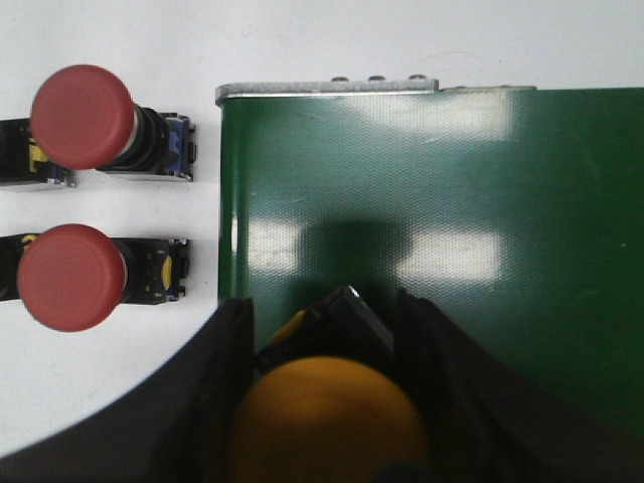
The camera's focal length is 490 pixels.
The surface at (270, 170) and the surface at (364, 130) sit about 3.6 cm from each other.
Compared with the surface at (375, 407), the surface at (43, 298) is farther from the lens by 7.6 cm.
From the surface at (133, 248) to the surface at (246, 119) it is 7.8 cm.
Of the surface at (270, 170) and the surface at (133, 248), the one with the larger depth is the surface at (133, 248).
Going straight from the surface at (121, 154) to the surface at (43, 298) covers 5.8 cm.
